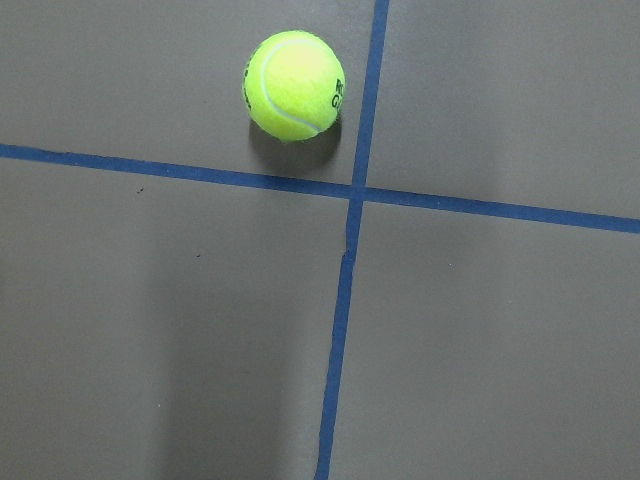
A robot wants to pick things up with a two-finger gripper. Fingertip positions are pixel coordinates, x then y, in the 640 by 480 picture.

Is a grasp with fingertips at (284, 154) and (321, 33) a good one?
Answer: Yes

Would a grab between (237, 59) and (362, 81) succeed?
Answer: Yes

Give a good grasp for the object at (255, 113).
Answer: [[231, 110], [358, 74]]

